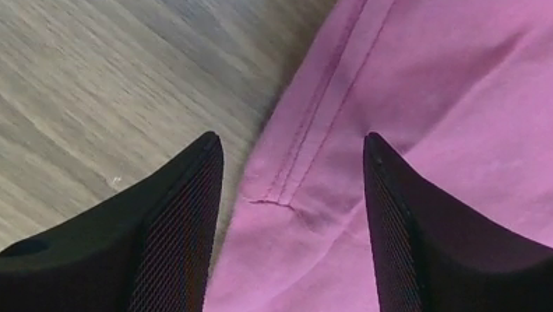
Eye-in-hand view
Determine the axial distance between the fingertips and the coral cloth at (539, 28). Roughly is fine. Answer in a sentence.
Looking down the gripper's axis, the fingertips are behind the coral cloth by 19 mm.
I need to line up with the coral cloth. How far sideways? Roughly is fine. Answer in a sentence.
The left/right displacement of the coral cloth relative to the tool tip is 65 mm to the right.
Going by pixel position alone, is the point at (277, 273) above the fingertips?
No.
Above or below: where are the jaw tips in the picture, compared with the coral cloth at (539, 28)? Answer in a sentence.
In the picture, the jaw tips are below the coral cloth at (539, 28).
